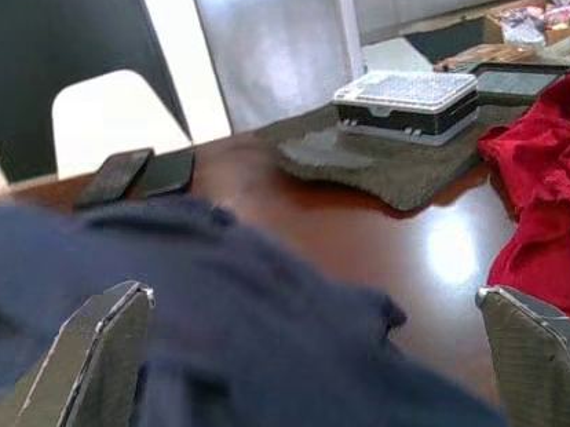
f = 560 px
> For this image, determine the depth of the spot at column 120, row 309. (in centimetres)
Roughly 9.6 cm from the viewpoint.
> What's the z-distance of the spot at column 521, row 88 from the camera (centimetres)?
Depth: 66.6 cm.
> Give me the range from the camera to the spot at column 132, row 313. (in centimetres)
Looks like 10.0 cm.
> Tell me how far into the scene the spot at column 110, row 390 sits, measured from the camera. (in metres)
Its depth is about 0.086 m.
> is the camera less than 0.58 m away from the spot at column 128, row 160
no
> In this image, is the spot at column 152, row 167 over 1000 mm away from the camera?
no
